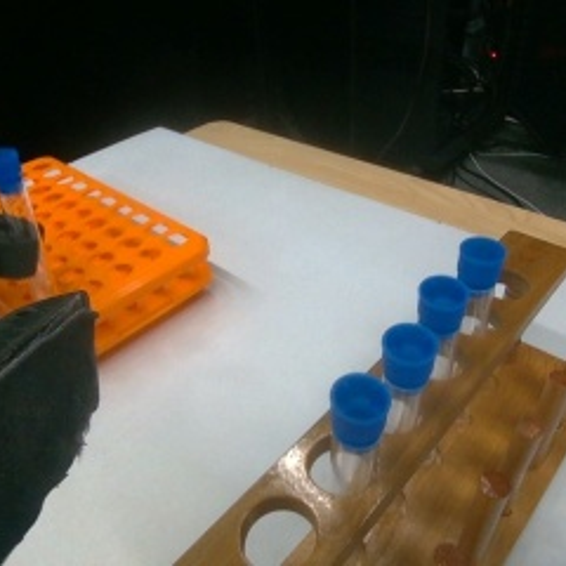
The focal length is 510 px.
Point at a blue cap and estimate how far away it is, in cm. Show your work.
Pixel: (359, 395)
Edge pixels: (360, 373), (360, 451)
Size in the image = 451 - 373 = 78 px
Real size: about 2.1 cm
Distance from the camera = focal length * real size / size in the image = 510 * 2.1 / 78 = 13.7 cm
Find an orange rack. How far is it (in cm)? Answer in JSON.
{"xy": [128, 255], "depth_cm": 34.1}
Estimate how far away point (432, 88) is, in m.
1.512
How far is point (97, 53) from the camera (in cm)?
117.0
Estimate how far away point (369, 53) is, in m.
1.466
